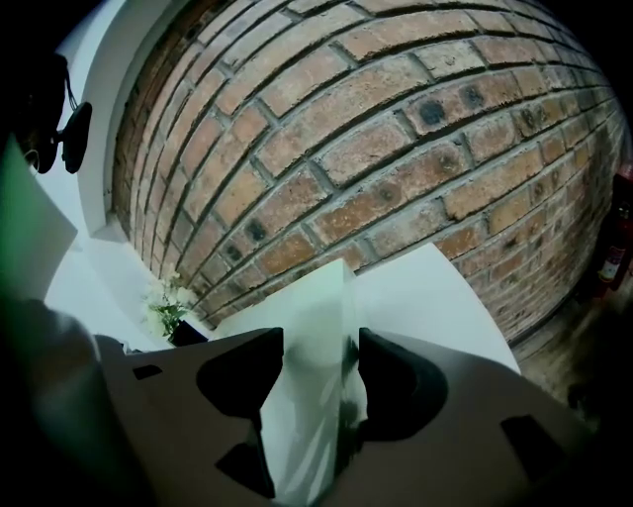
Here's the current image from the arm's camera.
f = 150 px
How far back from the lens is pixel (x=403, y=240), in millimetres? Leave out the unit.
198

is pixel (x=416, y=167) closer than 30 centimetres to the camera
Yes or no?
yes

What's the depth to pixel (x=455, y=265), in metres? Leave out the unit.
0.200

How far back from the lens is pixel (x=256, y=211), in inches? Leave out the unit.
8.5

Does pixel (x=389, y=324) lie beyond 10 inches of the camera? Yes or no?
no

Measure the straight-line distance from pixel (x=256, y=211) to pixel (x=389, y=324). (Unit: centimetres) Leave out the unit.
23.5

